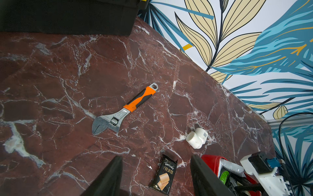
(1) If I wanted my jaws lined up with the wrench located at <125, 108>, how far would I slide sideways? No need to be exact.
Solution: 76 mm left.
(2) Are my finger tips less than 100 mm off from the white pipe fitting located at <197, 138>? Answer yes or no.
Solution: No.
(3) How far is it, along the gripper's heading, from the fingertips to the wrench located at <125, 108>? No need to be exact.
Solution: 167 mm.
